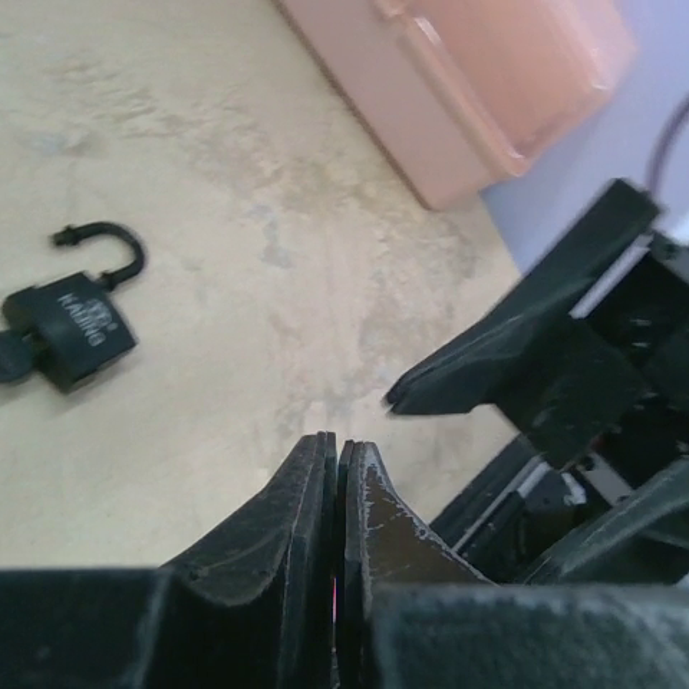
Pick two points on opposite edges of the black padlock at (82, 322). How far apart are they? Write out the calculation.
Real size ≈ 5.7 cm
Endpoints: (34, 287), (124, 353)
Size in pixels = sqrt((124 - 34)^2 + (353 - 287)^2) = 112 px
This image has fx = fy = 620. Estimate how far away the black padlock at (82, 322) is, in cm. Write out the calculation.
Distance from the camera = focal length * real size / size in pixels = 620 * 5.7 / 112 = 31.6 cm
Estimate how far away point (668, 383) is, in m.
0.212
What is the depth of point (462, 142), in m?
0.576
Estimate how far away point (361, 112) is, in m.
0.612
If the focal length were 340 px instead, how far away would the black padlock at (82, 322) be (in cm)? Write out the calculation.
Distance from the camera = focal length * real size / size in pixels = 340 * 5.7 / 112 = 17.3 cm
